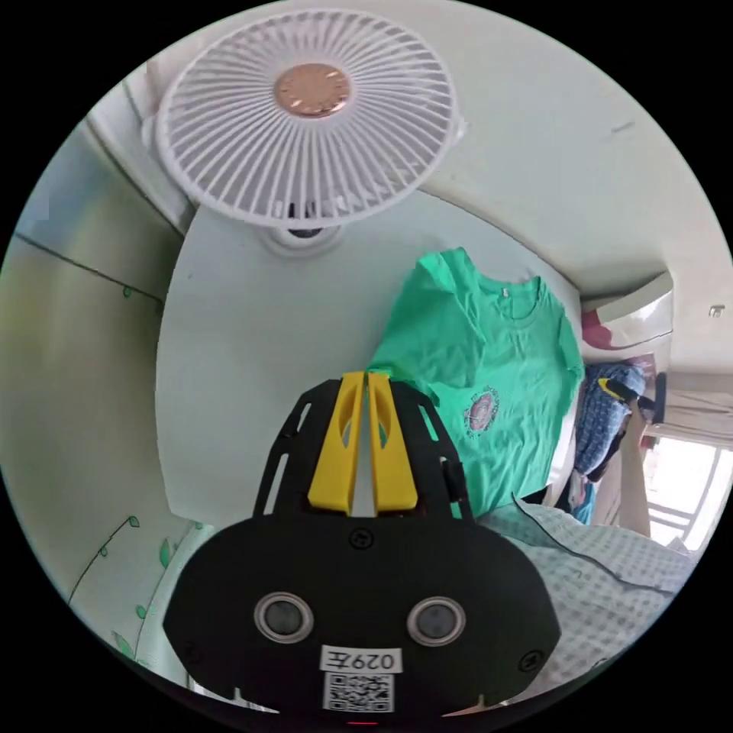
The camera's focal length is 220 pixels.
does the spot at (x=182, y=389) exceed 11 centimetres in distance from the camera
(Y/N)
Y.

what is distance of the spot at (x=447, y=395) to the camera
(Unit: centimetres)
30.7

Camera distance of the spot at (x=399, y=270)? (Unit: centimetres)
28.8

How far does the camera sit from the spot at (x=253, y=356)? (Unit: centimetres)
24.4

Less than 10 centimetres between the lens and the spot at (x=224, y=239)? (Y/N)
N.

